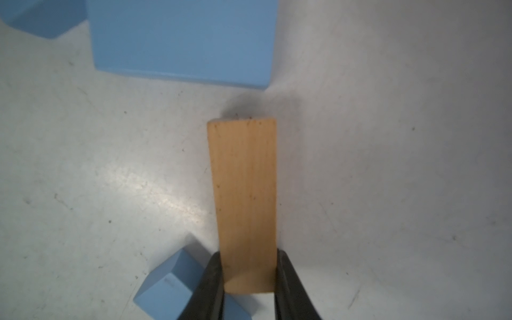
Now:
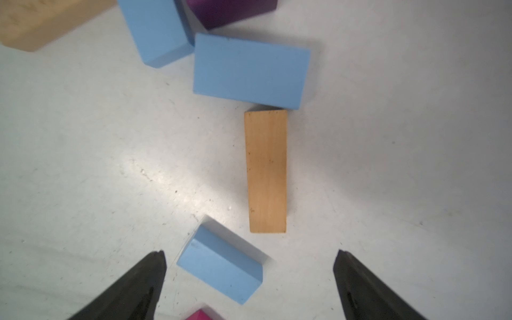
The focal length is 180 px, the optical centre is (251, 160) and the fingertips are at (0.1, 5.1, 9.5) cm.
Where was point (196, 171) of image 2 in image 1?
[134, 191]
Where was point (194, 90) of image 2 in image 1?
[96, 63]
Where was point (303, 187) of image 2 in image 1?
[289, 202]
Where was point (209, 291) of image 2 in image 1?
out of view
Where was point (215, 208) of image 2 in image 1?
[169, 239]
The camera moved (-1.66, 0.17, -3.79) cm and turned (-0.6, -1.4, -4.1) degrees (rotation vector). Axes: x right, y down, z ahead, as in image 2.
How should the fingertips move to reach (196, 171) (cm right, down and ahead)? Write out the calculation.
Match in image 1: (134, 191)
Lens distortion: small
Corrected for the turn = (134, 191) rotated by (0.6, 1.4, 4.1) degrees = (139, 180)
Parallax in x = 139 - 196 = -57 px
Pixels from centre = 139 - 251 = -112 px
Depth = (focal length * move right - pixels from centre * move ahead) / parallax = (180 * (-1.66) - (-112) * (-3.79)) / (-57) = (-298.8 - 424.48) / (-57) = -723.28 / (-57) = 12.7 cm
Right of the camera = (x - centre x) * depth / focal length = (196 - 251) * 12.7 / 180 = -3.9 cm
Down from the camera = (y - centre y) * depth / focal length = (171 - 160) * 12.7 / 180 = 0.8 cm
From the fingertips = (right, down, depth) - fingertips = (-3.9, 0.8, 12.7) - (0.1, 5.1, 9.5) = (-4.0, -4.3, 3.2) cm
If I closed now, would that point be between the fingertips? no
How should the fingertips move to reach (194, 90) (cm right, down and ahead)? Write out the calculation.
Match in image 1: (96, 63)
Lens distortion: small
Corrected for the turn = (96, 63) rotated by (0.6, 1.4, 4.1) degrees = (110, 52)
Parallax in x = 110 - 194 = -84 px
Pixels from centre = 110 - 251 = -141 px
Depth = (focal length * move right - pixels from centre * move ahead) / parallax = (180 * (-1.66) - (-141) * (-3.79)) / (-84) = (-298.8 - 534.39) / (-84) = -833.19 / (-84) = 9.9 cm
Right of the camera ≈ -3.2 cm
Down from the camera ≈ -3.6 cm
From the fingertips = (right, down, depth) - fingertips = (-3.2, -3.6, 9.9) - (0.1, 5.1, 9.5) = (-3.3, -8.7, 0.4) cm
If I closed now, would that point be between the fingertips? no
